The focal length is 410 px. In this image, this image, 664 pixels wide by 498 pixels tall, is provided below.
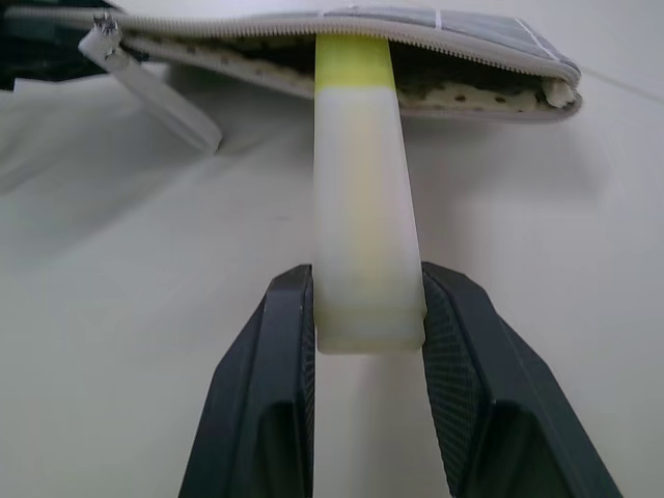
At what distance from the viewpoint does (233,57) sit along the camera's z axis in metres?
0.154

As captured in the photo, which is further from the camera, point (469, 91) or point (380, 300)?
point (469, 91)

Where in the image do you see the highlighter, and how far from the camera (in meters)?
(364, 227), 0.090 meters

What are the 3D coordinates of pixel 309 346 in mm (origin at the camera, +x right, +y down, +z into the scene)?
(-3, 17, 70)

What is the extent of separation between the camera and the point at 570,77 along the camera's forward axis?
5.27 inches

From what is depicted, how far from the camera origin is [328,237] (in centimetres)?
9.0

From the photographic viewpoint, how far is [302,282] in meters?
0.077

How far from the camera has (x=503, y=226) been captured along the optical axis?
0.155 meters

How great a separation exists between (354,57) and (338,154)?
36 millimetres

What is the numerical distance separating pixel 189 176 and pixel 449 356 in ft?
0.493

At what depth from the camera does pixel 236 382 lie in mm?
62

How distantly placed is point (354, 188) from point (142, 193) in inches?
4.84

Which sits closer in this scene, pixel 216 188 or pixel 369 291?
pixel 369 291

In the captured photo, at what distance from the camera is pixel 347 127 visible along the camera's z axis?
4.12 inches

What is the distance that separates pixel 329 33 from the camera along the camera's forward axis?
123mm

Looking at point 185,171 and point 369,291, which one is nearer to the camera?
point 369,291

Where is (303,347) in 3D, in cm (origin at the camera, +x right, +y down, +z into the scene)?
(-0.4, 1.6, 6.6)
